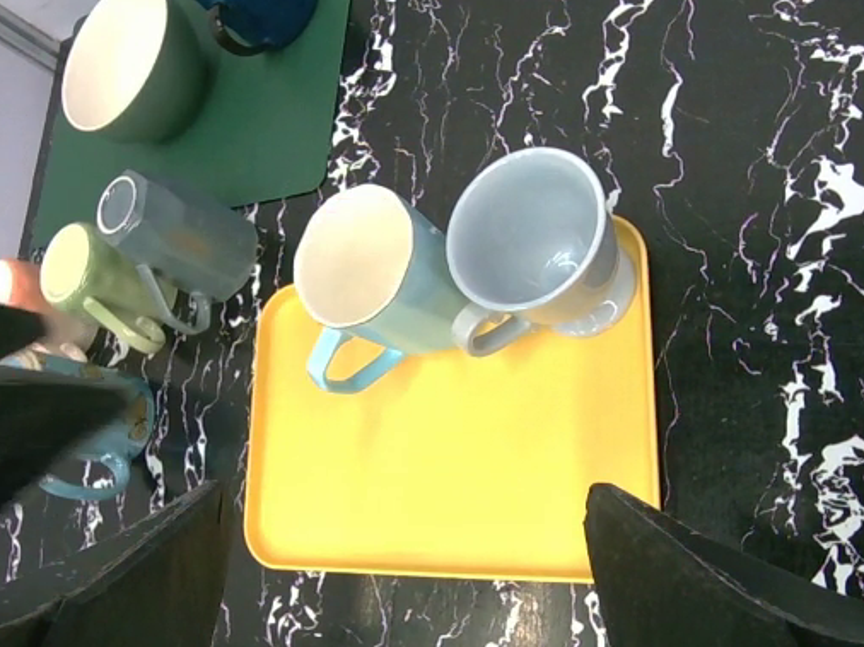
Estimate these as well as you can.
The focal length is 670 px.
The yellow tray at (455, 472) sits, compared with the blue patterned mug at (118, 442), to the right in the photo.
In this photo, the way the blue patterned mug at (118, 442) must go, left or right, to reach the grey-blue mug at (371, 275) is right.
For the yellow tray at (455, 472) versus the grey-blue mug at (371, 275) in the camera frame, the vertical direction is down.
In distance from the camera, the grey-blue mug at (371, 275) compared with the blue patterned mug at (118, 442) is closer.
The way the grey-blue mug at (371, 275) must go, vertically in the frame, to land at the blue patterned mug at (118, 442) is down.
